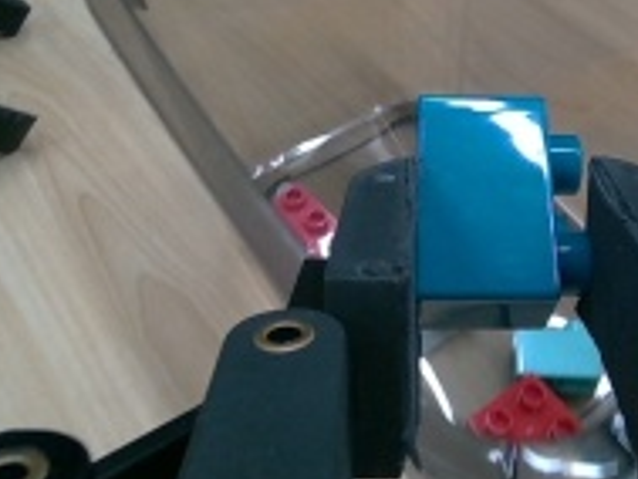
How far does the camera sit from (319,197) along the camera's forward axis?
0.346 metres

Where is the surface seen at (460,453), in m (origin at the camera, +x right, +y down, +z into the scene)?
(0.028, 0.042, 0.144)

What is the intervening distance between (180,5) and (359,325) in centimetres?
23.7

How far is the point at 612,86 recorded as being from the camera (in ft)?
0.873

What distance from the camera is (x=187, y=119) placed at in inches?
8.05

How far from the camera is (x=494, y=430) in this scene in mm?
251

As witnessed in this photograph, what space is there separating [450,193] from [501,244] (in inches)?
0.42

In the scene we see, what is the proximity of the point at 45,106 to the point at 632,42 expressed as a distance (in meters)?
0.297

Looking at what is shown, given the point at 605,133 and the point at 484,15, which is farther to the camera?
the point at 484,15

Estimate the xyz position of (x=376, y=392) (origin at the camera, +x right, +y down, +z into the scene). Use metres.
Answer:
(0.006, 0.015, 0.076)

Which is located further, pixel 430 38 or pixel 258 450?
pixel 430 38

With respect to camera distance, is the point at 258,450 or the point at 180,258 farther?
the point at 180,258

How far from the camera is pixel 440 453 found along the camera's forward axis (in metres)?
0.145

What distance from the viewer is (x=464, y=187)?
10.2cm

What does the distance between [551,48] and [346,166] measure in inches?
4.52

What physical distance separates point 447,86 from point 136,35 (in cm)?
18.1

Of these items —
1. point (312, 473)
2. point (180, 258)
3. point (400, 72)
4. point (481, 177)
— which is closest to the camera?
point (312, 473)

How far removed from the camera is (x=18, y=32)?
1.449 ft

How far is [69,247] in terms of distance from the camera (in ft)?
1.144

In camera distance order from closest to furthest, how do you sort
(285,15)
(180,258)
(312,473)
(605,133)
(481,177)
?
(312,473) < (481,177) < (605,133) < (285,15) < (180,258)

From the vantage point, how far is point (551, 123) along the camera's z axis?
30.8cm

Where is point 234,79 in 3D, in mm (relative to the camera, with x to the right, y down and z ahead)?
(-35, -69, 319)
